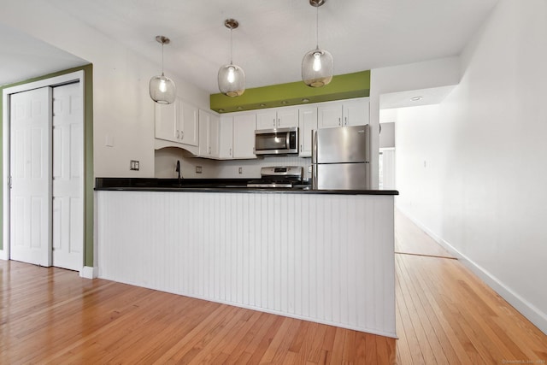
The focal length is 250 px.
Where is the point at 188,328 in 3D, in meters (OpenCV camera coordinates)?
(-0.55, 0.94, 1.60)

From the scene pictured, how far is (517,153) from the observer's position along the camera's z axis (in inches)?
72.1

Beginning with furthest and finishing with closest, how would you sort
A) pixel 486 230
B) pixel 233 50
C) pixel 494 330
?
pixel 233 50, pixel 486 230, pixel 494 330

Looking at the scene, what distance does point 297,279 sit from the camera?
1.70 m

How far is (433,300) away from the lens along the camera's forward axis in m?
1.96

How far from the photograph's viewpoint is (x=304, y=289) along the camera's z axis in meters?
1.68

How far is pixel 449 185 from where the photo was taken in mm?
3291

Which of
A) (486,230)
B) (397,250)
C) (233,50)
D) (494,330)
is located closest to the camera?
(494,330)

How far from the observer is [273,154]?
3883mm

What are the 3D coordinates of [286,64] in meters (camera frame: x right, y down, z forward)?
(0.17, -1.48, 3.11)

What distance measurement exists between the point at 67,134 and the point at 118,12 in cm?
133

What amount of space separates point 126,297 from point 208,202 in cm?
103

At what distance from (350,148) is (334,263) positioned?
1.98 m

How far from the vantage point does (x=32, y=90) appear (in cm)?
277

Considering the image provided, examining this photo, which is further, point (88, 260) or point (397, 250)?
point (397, 250)

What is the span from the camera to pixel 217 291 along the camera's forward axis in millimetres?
1939

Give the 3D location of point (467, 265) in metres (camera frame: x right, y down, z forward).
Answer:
(2.12, 0.91, 2.71)

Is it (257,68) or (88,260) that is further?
(257,68)

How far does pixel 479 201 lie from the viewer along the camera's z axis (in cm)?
243

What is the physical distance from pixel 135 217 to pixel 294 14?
2288 millimetres

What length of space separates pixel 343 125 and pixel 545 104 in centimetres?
221

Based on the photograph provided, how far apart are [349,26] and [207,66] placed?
174cm
